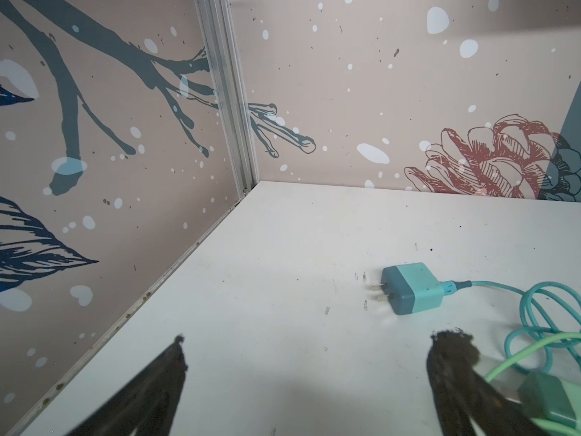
Which has more distance from the camera: the teal charger plug located at (410, 289) or point (335, 226)?
Point (335, 226).
depth from camera for point (541, 417)
About 14 centimeters.
Please compute the straight-line distance between point (335, 226) and the teal charger plug located at (410, 289).
About 15 centimeters.
distance camera point (549, 203)
About 35 centimeters.
